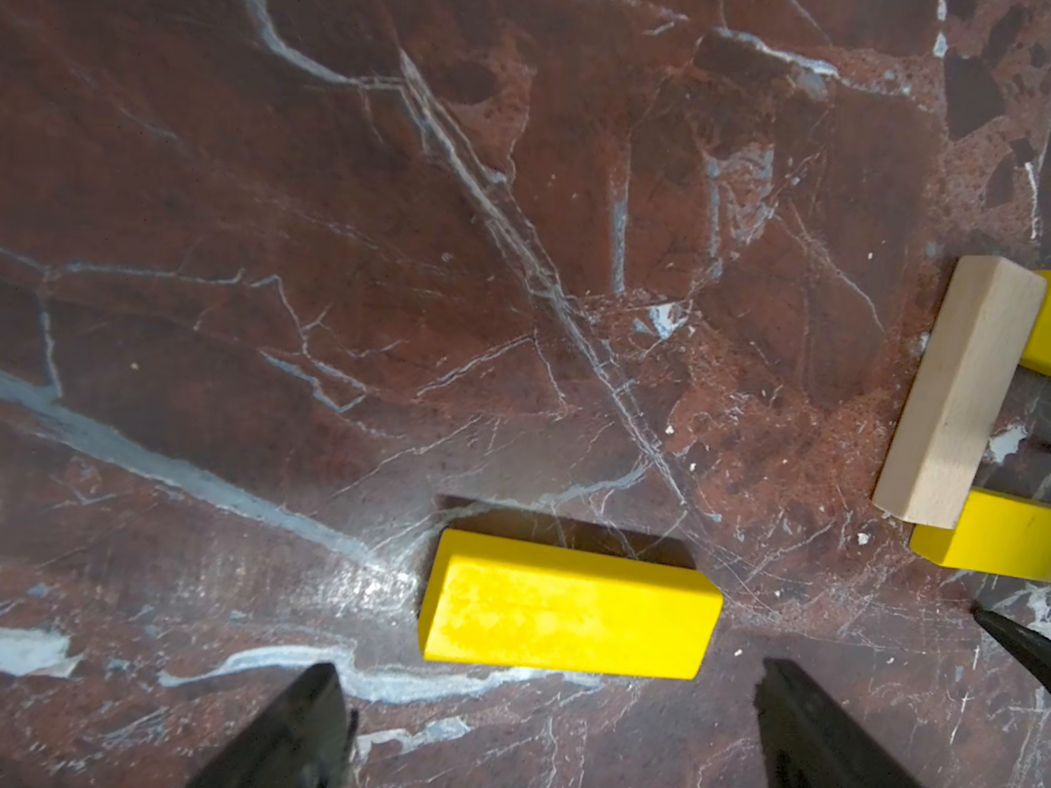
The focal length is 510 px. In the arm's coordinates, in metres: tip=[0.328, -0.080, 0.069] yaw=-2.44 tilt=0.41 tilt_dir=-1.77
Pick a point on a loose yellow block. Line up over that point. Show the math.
Loose yellow block: pixel (570, 609)
Going straight down, the gripper lands at: (498, 566)
Gap right in the picture ~ 0.021 m
Gap up in the picture ~ -0.016 m
Picture right, in the arm's axes = (cos(yaw), sin(yaw)) = (cos(-2.44), sin(-2.44)) = (-0.764, -0.645)
Picture up, in the arm's axes = (-sin(yaw), cos(yaw)) = (0.645, -0.764)
Move = gap right * picture right + gap up * picture up = 0.021 * (-0.764, -0.645) + (-0.016) * (0.645, -0.764) = (-0.026, -0.001) m
New position = tip + move = (0.328, -0.080) + (-0.026, -0.001) = (0.302, -0.081) m
Length of the move = sqrt((-0.026)**2 + (-0.001)**2) = 0.026 m
Lined up already (within 0.02 m)? 0.026 >= 0.02, so no
